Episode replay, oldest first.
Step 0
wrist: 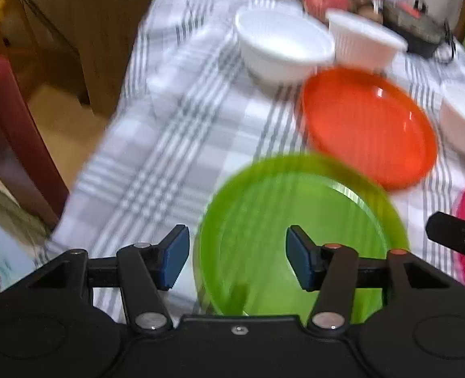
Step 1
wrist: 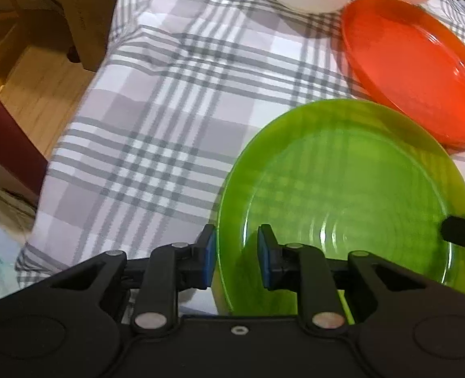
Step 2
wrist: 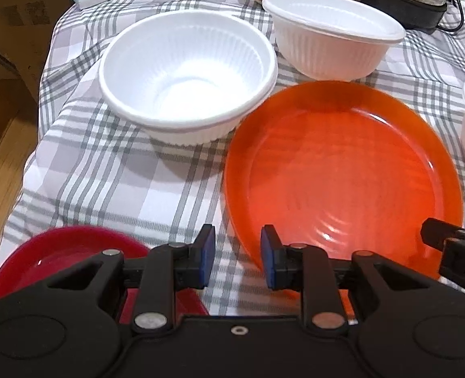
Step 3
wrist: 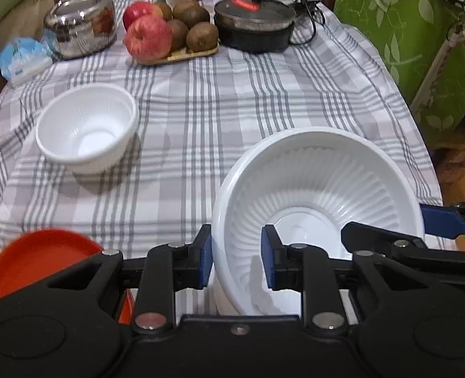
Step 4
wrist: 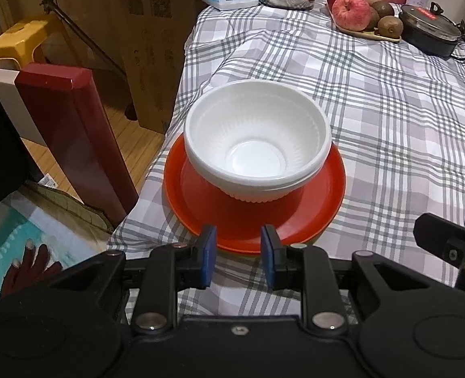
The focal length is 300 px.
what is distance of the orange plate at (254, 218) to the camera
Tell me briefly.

302 millimetres or so.

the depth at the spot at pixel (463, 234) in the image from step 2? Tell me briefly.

Depth: 141 millimetres.

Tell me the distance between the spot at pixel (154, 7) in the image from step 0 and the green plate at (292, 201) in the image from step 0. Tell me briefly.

roughly 429 millimetres

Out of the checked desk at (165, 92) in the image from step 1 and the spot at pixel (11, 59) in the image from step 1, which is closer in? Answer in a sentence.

The checked desk at (165, 92) in the image from step 1 is nearer the lens.

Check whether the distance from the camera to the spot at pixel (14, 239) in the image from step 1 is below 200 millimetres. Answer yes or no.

no

